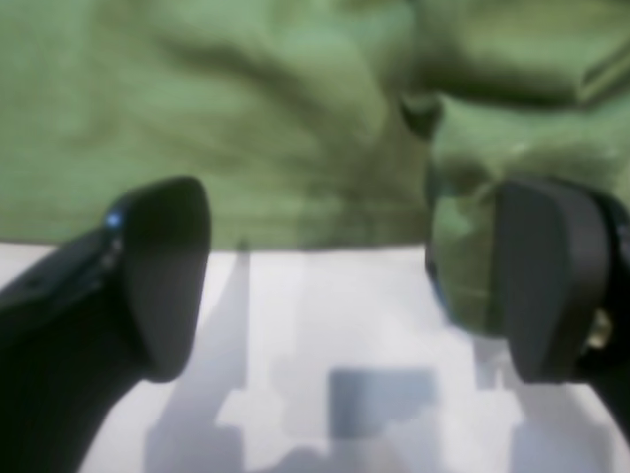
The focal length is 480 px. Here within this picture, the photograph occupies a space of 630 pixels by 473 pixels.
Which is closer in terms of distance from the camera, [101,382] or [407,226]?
[101,382]

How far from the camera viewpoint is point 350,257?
147 mm

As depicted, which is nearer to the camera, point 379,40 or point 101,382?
point 101,382

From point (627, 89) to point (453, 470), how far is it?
4.86 inches

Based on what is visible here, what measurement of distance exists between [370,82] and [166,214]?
3.12 inches

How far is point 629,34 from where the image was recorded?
0.126 meters

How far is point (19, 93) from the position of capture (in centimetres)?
16.8

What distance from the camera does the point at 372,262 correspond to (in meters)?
0.147

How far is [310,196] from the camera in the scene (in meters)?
0.150

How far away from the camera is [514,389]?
0.138m

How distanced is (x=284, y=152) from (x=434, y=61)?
0.171 feet

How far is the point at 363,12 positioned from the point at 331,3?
1.1cm

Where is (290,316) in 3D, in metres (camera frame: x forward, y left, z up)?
(0.149, 0.007, -0.024)

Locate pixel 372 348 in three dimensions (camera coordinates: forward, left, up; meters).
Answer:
(0.145, -0.018, -0.034)

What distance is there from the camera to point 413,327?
14.4cm

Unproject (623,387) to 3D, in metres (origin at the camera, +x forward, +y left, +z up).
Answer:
(0.073, -0.050, -0.024)

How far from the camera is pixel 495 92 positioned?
0.134 meters

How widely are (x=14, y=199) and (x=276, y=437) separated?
113 mm

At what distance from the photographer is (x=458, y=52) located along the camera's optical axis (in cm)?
13.2

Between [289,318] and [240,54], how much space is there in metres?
0.083

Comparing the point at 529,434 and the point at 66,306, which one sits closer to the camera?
the point at 66,306
